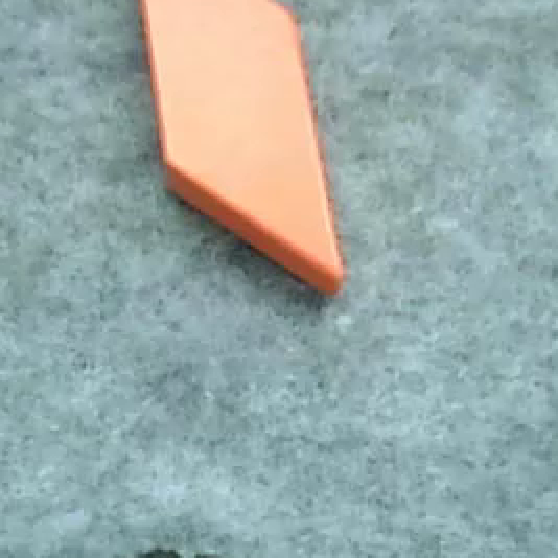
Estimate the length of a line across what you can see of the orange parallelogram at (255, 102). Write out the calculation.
True size ~ 2.6 cm
Edge pixels: (157, 121), (309, 92)
Size in the image = sqrt((309 - 157)**2 + (121 - 92)**2) = 155 px
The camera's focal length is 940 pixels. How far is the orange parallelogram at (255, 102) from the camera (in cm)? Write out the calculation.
Depth = focal length * true size / size in the image = 940 * 2.6 / 155 = 15.8 cm
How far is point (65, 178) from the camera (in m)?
0.162
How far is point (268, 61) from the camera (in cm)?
15.7
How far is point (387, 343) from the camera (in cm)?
15.2
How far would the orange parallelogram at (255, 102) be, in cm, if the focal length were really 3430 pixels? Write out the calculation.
Depth = focal length * true size / size in the image = 3430 * 2.6 / 155 = 57.5 cm
